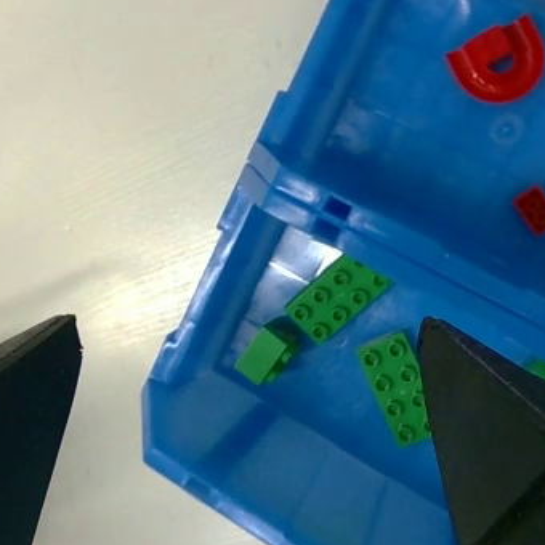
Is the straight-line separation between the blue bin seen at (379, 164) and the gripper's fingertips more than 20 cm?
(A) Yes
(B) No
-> (A)
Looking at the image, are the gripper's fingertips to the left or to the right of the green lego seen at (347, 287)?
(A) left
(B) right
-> (A)
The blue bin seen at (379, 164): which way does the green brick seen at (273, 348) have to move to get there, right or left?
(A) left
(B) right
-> (B)
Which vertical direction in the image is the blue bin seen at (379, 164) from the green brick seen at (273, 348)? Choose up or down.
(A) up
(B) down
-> (A)
